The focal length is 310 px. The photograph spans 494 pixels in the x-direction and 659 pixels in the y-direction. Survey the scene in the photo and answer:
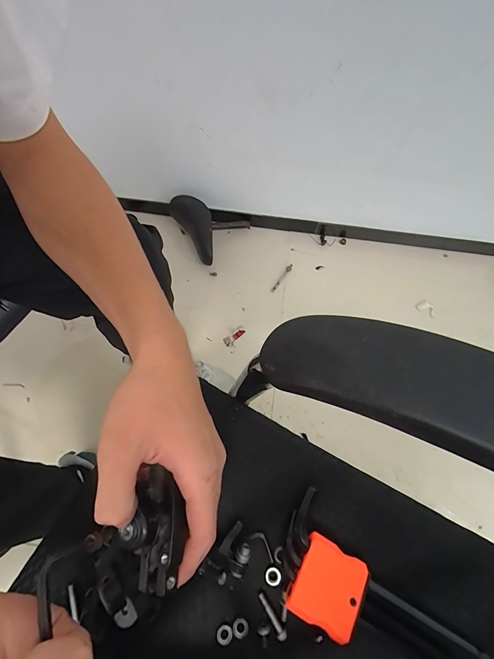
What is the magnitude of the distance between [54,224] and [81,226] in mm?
28

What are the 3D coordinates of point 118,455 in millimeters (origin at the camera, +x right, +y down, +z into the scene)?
(-72, 70, 170)

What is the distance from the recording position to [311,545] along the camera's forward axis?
0.809 ft

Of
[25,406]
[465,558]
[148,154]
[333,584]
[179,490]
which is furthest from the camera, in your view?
[148,154]

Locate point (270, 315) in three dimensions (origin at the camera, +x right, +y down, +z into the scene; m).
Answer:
(0.067, -0.040, 0.852)

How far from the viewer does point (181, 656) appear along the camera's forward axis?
0.765 feet

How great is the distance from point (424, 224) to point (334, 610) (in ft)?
3.152

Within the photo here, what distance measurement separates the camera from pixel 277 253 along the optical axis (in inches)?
37.40

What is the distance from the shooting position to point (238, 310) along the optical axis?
2.843 feet

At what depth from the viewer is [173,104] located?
2.404 ft

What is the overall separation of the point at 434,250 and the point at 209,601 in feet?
3.524

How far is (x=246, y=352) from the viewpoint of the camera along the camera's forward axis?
0.805 m

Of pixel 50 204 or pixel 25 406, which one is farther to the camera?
pixel 25 406

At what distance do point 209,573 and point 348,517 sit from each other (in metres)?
0.129

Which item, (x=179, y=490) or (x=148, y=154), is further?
(x=148, y=154)

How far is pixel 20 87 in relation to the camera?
0.221 metres

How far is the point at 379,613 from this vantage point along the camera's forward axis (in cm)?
23.5

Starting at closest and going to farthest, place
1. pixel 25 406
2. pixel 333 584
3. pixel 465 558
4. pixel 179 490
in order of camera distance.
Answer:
pixel 179 490 < pixel 333 584 < pixel 465 558 < pixel 25 406

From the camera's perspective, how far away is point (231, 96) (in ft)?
2.130

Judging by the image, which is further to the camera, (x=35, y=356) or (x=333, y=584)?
(x=35, y=356)

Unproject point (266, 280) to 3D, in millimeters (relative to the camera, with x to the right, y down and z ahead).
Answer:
(58, -146, 909)

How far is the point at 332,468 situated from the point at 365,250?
84.5 centimetres

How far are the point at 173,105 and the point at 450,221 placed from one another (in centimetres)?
80.2
